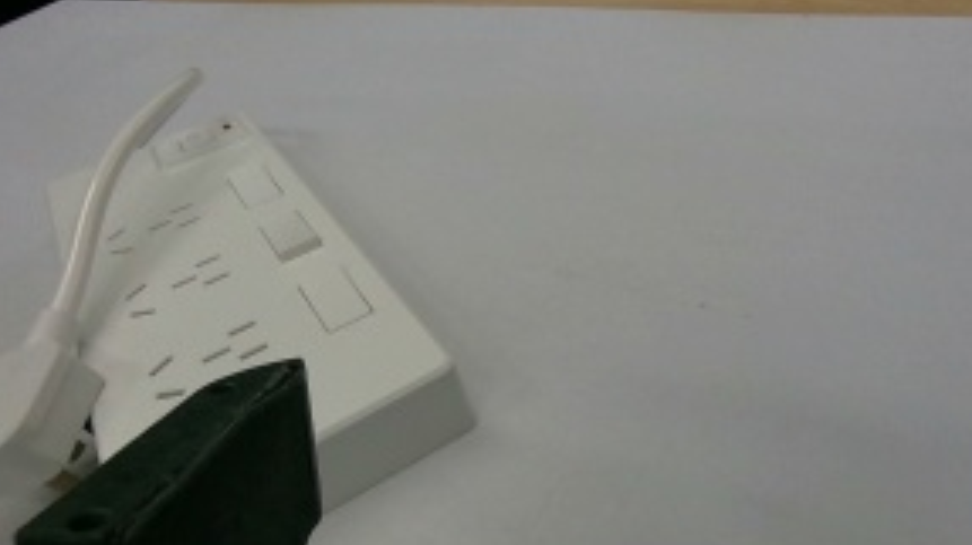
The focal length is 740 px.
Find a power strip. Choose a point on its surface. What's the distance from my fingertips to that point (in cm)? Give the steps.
Where the fingertips would meet: at (639, 381), depth ≈ 11.2 cm
Power strip: at (235, 286), depth ≈ 22.6 cm
Forward = object depth - fingertip depth = 22.6 - 11.2 = 11.4 cm
Right of the fingertips ≈ -11.5 cm
Down from the fingertips ≈ -2.2 cm
Total distance = √(forward² + right² + down²) = √(11.4² + (-11.5)² + (-2.2)²) = 16.3 cm
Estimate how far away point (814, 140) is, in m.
0.29
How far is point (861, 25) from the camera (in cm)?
36.3
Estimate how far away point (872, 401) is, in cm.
19.0
